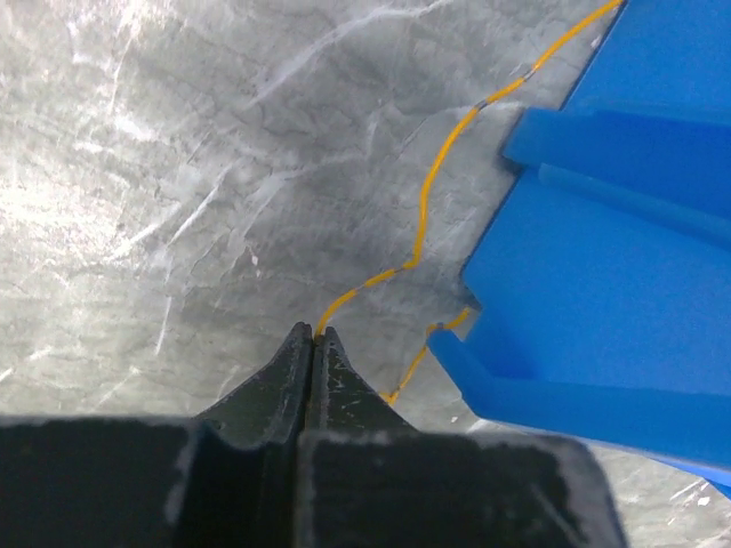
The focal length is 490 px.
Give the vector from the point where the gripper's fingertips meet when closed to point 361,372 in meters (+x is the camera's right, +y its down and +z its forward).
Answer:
(0.013, 0.016, 0.025)

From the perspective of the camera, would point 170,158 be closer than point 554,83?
Yes

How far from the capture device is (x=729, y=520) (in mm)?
272

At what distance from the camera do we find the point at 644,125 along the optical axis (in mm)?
107

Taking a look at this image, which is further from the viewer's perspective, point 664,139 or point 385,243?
point 385,243

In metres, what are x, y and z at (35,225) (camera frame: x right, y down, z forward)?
(-0.089, -0.013, 0.127)

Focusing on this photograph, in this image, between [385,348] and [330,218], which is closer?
[330,218]

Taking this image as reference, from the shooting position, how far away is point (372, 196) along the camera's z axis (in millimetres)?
150

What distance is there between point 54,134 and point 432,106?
102mm

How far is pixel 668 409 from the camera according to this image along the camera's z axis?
0.266 ft

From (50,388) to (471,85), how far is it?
0.513 ft

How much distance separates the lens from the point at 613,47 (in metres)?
0.14

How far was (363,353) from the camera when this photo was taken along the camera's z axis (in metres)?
0.17

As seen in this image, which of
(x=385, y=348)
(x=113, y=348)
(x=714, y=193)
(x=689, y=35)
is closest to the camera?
(x=714, y=193)

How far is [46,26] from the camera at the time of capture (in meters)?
0.11

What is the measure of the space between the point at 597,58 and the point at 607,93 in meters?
0.02

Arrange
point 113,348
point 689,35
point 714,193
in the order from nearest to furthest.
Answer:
point 714,193 → point 689,35 → point 113,348

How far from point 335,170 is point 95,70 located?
2.62 inches

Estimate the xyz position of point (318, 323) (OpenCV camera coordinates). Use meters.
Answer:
(-0.016, 0.016, 0.162)

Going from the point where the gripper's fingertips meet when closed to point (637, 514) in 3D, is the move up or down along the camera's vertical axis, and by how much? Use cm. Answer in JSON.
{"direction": "down", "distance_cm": 10.1}

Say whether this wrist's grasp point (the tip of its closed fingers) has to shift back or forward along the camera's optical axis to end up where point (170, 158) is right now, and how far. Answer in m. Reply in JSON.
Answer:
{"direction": "back", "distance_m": 0.018}

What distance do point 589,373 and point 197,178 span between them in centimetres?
10.8

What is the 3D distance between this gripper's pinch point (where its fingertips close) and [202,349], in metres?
0.04

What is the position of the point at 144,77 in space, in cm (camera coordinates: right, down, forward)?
(-5.6, -5.0, 12.1)

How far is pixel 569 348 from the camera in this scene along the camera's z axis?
109 millimetres

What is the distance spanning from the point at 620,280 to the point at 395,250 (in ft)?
0.23

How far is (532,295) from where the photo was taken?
126 millimetres
